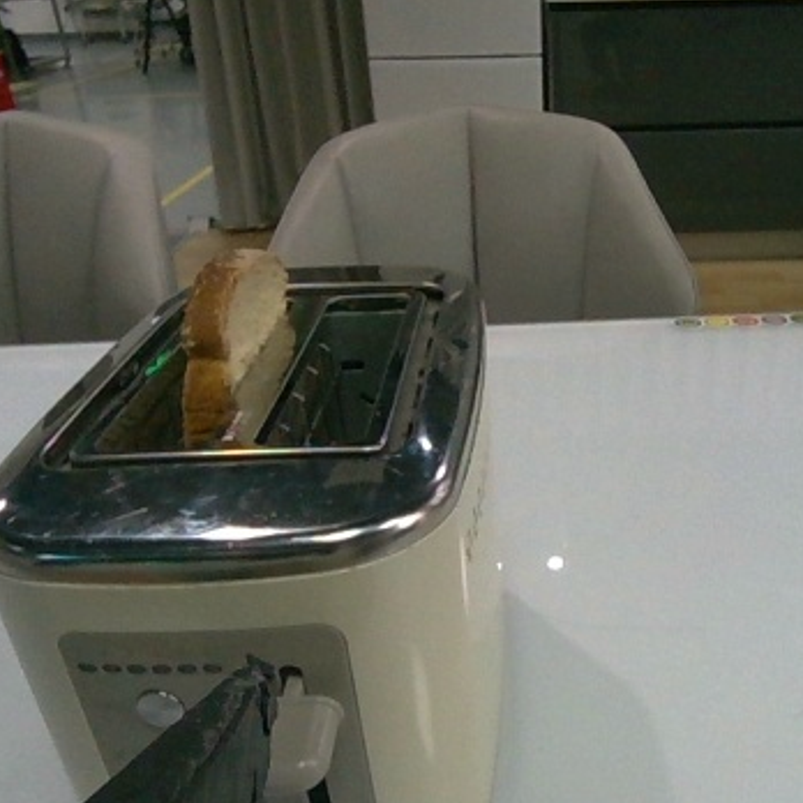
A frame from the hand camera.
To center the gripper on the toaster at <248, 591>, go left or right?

Left, that's it.

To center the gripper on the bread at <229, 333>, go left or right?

Left, that's it.

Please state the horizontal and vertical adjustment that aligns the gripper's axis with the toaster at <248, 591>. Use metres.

You'd move 0.088 metres left and 0.087 metres down.

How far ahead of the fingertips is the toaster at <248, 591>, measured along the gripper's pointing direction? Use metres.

The toaster at <248, 591> is 0.125 metres ahead.

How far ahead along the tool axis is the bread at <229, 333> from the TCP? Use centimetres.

Around 23.2 centimetres to go.

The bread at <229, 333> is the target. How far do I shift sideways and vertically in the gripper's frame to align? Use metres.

Shift 0.119 metres left and 0.054 metres down.

